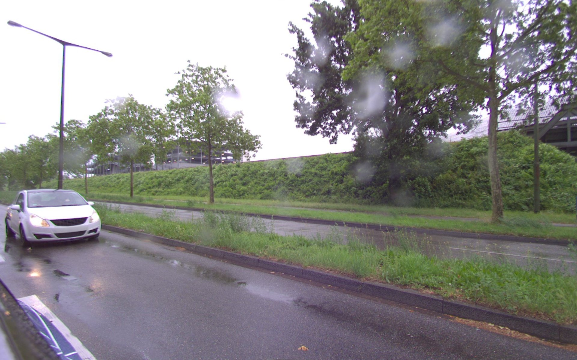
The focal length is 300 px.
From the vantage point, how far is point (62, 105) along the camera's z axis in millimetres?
17923

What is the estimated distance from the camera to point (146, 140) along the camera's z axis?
31.5 m

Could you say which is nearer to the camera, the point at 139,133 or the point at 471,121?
the point at 471,121

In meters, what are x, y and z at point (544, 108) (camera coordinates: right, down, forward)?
(11.92, -3.14, 13.70)

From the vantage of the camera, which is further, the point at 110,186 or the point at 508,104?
the point at 110,186

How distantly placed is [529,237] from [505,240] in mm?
659

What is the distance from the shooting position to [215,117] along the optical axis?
21.0 metres

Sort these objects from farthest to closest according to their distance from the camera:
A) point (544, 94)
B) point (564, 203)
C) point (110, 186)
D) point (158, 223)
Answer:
point (110, 186) > point (564, 203) > point (544, 94) > point (158, 223)

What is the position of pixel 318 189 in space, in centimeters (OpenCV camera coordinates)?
(360, 110, 3141)

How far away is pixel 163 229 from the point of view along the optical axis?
8.29 m

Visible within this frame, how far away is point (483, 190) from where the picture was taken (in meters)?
21.4

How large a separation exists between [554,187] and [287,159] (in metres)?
31.5

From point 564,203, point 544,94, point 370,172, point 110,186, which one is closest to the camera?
point 544,94

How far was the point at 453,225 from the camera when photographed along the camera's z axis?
11159 mm

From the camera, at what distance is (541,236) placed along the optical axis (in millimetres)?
9141

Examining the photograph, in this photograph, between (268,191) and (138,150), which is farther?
(268,191)

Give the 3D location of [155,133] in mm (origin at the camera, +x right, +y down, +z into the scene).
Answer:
(-14424, -5001, 33693)

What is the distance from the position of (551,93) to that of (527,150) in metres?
11.0

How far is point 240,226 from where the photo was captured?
8.15m

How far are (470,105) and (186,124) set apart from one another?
18.9 metres

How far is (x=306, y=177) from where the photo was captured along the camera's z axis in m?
35.3

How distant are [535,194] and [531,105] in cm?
763

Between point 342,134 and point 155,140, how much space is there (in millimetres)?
22201
